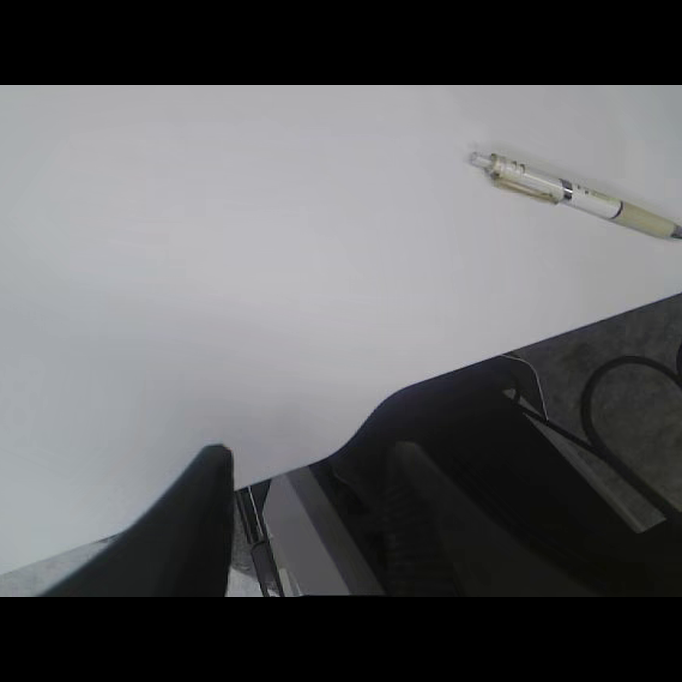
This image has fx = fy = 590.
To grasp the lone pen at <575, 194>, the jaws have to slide right.
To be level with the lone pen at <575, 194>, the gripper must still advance 10 in.
